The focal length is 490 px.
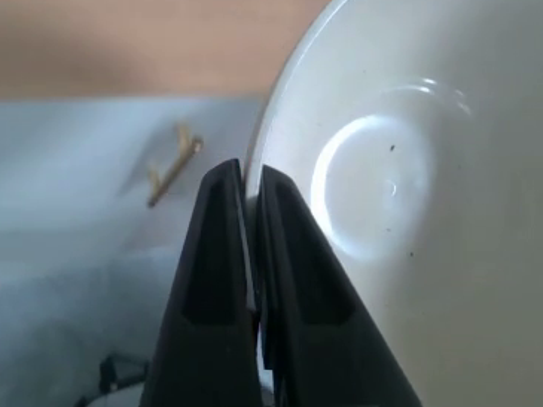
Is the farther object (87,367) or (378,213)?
(87,367)

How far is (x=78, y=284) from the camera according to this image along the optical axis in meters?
0.91

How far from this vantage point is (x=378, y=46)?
0.14m

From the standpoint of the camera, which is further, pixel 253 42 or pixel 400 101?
pixel 253 42

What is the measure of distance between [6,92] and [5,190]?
17.9cm

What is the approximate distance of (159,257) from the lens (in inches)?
39.51

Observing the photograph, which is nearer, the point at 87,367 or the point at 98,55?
the point at 98,55

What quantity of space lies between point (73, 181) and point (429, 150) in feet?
1.05

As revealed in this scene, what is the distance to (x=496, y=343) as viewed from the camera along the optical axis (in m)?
0.16

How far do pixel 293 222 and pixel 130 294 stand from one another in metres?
0.92

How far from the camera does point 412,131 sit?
0.17 m

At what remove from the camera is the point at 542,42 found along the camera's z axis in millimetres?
152

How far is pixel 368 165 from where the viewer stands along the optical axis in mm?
167

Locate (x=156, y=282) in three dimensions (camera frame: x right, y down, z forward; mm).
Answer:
(-240, 166, 989)

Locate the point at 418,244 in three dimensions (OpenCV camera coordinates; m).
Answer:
(0.050, 0.014, 0.174)

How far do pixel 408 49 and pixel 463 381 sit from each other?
101 mm

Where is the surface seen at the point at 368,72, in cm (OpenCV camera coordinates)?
(2.9, -4.0, 15.0)

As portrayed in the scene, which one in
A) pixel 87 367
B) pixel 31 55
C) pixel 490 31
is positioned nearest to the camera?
pixel 490 31

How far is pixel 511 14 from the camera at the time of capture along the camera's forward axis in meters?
0.15

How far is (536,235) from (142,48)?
20.8 cm

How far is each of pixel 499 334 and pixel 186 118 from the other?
241 millimetres

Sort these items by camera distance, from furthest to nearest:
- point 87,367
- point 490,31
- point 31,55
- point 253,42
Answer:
1. point 87,367
2. point 253,42
3. point 31,55
4. point 490,31

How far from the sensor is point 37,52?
229 millimetres
